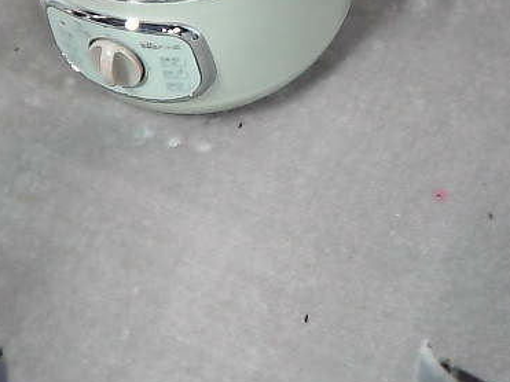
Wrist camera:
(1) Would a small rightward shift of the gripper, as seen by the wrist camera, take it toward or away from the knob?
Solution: away from
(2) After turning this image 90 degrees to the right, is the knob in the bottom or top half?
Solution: top
